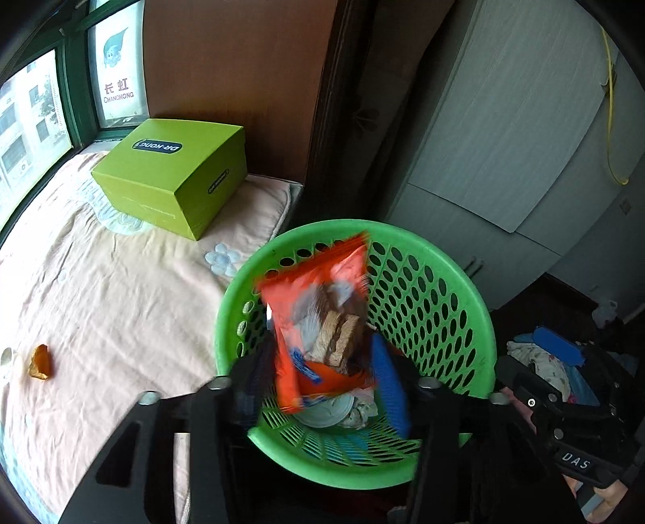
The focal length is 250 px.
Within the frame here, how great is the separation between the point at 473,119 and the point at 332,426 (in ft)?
2.077

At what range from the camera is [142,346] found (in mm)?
201

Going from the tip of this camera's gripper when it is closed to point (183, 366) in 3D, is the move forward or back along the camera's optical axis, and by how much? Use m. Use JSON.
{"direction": "forward", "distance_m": 0.070}

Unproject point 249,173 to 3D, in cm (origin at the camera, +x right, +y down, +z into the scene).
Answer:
(-11.7, -16.4, 36.7)

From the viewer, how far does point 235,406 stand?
0.226ft

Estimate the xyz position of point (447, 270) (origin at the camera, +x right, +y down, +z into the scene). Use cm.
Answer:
(14.3, -0.4, 25.6)

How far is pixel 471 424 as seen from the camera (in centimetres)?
6.0

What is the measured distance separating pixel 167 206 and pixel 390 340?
1.237ft

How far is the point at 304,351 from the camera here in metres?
0.108

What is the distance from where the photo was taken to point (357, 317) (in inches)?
4.32

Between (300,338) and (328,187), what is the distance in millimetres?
697

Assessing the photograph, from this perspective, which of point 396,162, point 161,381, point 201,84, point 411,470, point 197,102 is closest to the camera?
point 411,470

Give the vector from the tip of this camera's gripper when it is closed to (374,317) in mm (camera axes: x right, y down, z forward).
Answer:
(86, 35, 263)

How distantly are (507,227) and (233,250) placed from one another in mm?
694

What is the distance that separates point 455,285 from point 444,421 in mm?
230

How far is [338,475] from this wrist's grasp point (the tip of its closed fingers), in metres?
0.111

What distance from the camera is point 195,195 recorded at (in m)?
0.242

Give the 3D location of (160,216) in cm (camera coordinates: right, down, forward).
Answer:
(-20.2, -7.3, 25.8)

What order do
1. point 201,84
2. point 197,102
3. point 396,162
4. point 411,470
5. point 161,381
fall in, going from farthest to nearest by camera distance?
point 396,162
point 197,102
point 201,84
point 161,381
point 411,470

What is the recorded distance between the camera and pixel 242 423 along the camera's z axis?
64mm

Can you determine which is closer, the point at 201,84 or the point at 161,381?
the point at 161,381

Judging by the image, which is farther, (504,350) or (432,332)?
(504,350)

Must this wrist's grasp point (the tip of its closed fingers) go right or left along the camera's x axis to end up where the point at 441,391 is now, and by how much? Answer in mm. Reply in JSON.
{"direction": "right", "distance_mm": 40}

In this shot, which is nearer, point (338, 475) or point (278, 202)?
point (338, 475)

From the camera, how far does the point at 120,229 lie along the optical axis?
27.5 centimetres

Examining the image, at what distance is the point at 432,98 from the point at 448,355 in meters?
0.504

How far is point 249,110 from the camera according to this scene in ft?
0.912
